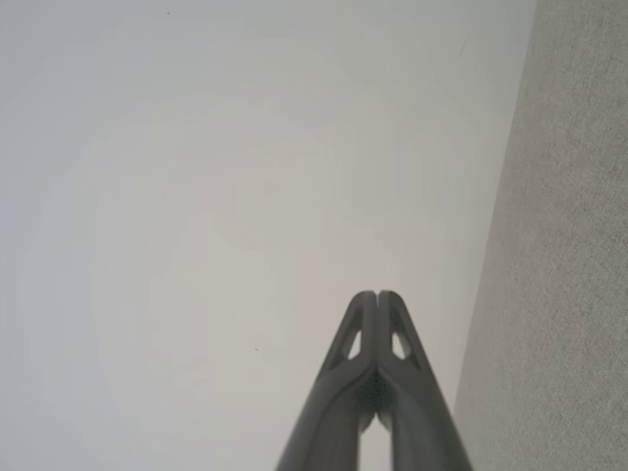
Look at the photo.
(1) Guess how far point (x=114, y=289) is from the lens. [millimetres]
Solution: Point (x=114, y=289) lies at roughly 635 millimetres from the camera.
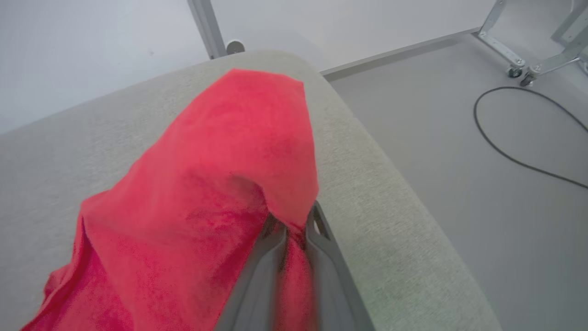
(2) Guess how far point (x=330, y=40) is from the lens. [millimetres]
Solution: Point (x=330, y=40) lies at roughly 580 millimetres from the camera.
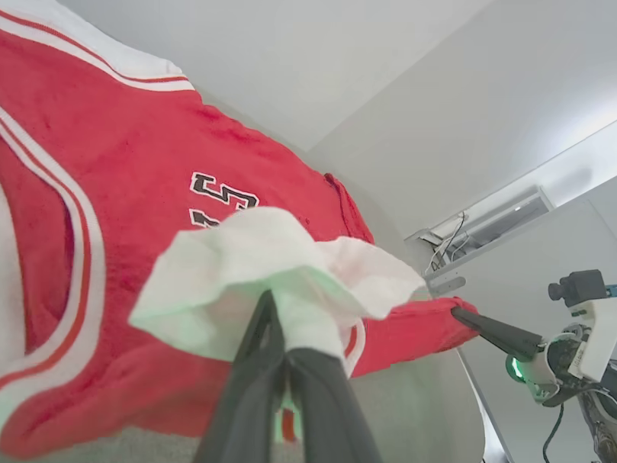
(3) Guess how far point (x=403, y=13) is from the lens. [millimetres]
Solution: Point (x=403, y=13) lies at roughly 585 millimetres from the camera.
